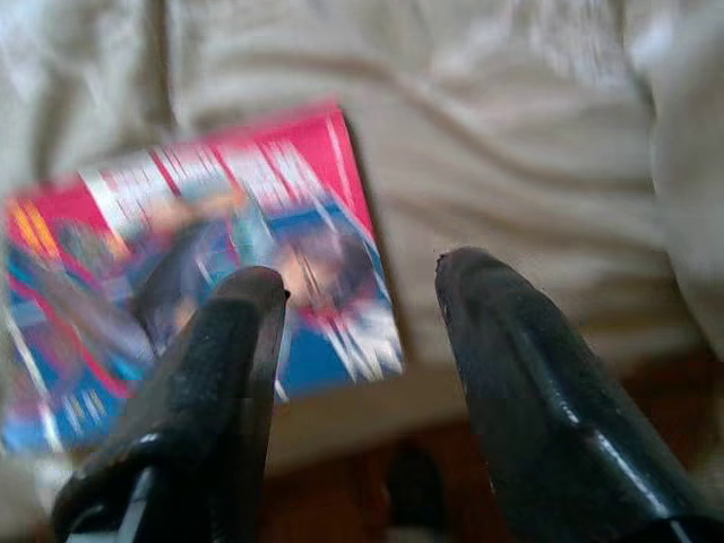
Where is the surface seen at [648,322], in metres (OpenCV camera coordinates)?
(0.156, 0.029, 0.239)

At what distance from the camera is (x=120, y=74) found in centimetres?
28.8

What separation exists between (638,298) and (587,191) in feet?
0.20

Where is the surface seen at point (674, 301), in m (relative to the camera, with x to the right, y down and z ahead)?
(0.166, 0.017, 0.234)

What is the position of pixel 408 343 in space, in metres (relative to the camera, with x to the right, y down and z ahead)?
(0.028, 0.041, 0.248)

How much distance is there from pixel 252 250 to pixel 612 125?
206 millimetres

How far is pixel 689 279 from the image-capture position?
0.21m

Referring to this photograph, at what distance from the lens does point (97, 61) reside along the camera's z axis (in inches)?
11.47

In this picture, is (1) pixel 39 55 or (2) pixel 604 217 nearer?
(2) pixel 604 217

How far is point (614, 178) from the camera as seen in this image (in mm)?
235

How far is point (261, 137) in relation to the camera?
0.27 metres

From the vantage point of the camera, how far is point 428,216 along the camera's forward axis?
252mm

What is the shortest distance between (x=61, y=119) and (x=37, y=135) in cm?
1.8

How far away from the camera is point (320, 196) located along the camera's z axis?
25.4cm

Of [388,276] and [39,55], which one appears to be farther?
[39,55]

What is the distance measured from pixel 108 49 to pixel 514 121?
0.26 meters

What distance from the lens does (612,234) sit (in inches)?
9.25

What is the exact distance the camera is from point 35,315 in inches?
10.53

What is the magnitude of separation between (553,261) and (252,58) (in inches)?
8.53

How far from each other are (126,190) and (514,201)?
0.23m
